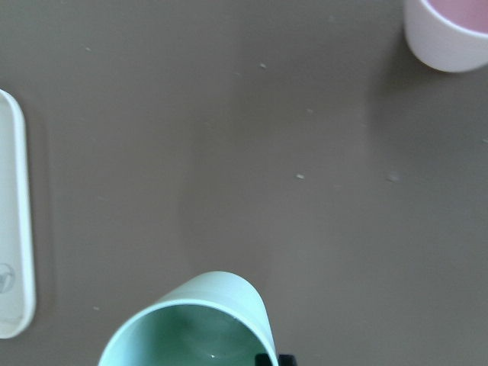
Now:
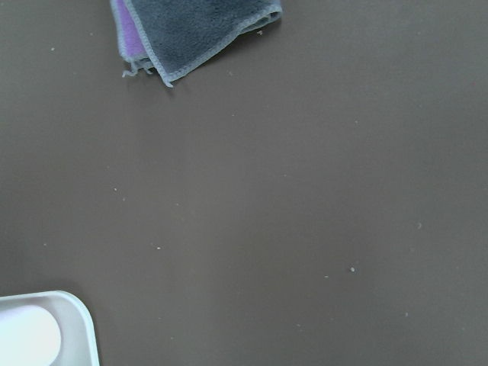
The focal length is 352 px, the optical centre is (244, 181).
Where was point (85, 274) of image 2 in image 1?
[21, 76]
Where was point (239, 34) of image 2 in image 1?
out of view
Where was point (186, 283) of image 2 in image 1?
[109, 82]
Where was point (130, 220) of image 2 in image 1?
[66, 22]
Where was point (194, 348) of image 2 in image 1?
[109, 146]
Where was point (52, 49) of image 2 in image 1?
out of view
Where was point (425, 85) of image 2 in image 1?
out of view
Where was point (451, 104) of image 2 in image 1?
out of view
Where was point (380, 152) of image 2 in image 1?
out of view
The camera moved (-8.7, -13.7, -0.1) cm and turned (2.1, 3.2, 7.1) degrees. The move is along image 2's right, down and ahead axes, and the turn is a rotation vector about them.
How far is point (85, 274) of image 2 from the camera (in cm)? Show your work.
In image 1: (21, 76)
Lens distortion: small
Without the rotation = (21, 76) rotated by (-2.1, -3.2, -7.1) degrees = (-16, 116)
Parallax in y = 116 - 274 = -158 px
Pixels from centre = 116 - 181 = -65 px
Depth = (focal length * move down - pixels from centre * move ahead) / parallax = (352 * (-13.7) - (-65) * (-0.1)) / (-158) = (-4822.4 - 6.5) / (-158) = -4828.9 / (-158) = 30.6 cm
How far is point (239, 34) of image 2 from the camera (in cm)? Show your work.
In image 1: out of view, so can't triangulate
Depth ≈ 27.1 cm
